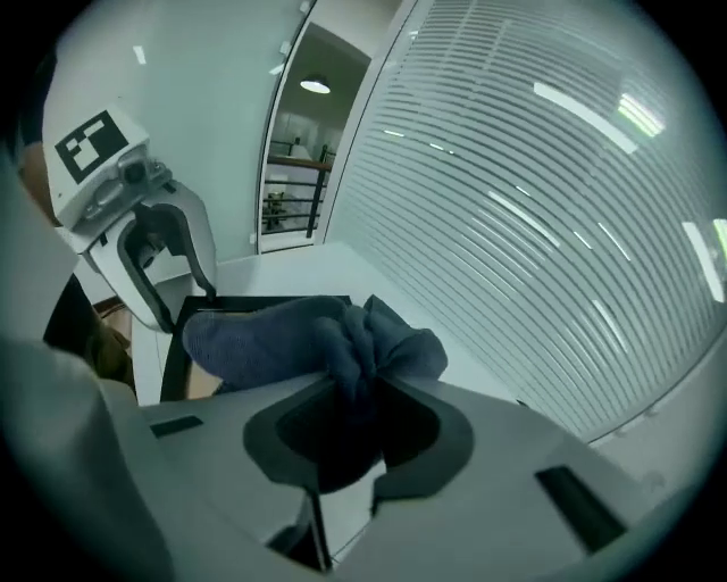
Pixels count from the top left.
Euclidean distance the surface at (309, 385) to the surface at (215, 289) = 10.9 cm
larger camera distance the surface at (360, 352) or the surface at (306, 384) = the surface at (360, 352)
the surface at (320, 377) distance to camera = 8.7 cm
